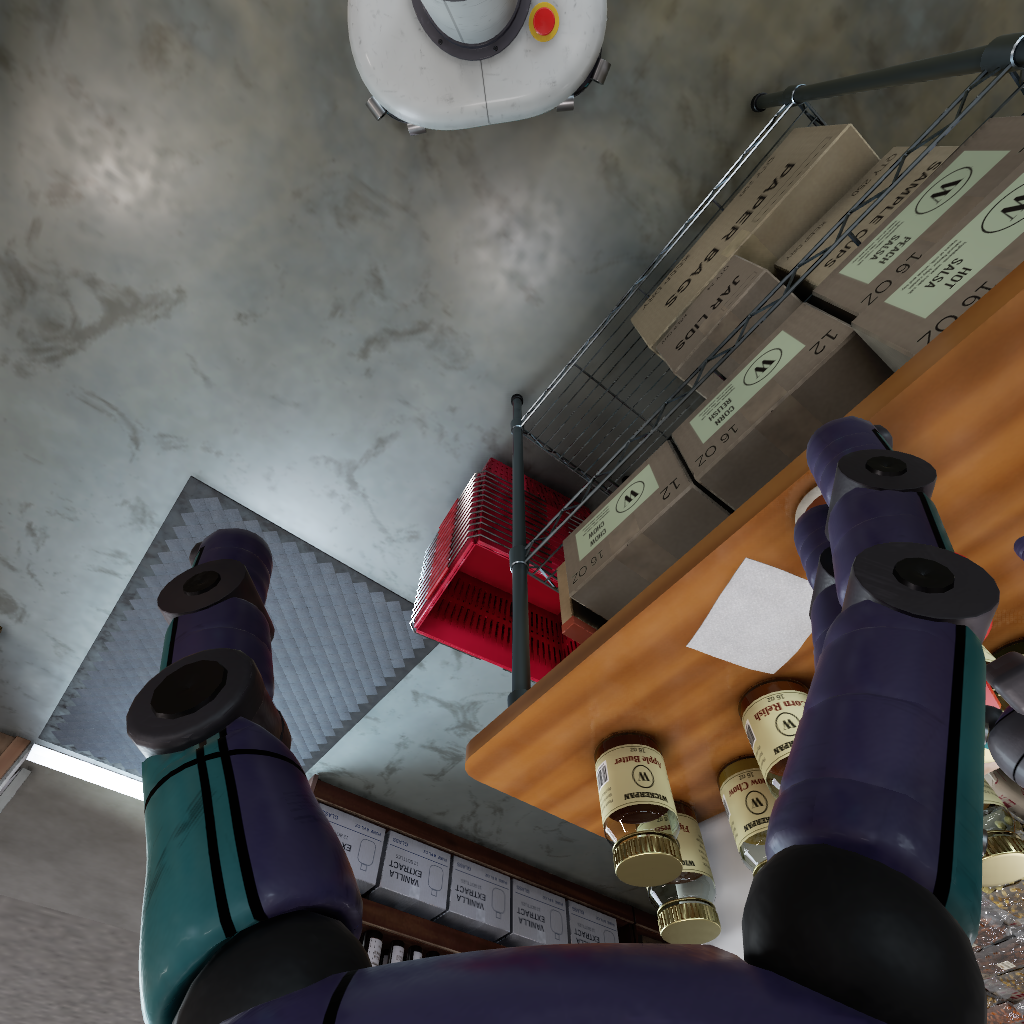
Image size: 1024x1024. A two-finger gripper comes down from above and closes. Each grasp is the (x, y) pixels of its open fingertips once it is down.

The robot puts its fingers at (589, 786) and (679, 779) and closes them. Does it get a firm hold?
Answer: Yes

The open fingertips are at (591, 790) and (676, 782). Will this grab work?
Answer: Yes

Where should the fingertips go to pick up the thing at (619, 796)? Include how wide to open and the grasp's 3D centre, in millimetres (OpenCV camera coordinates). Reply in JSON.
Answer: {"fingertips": [[586, 788], [674, 772]], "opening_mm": 88, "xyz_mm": [117, 266, 568]}

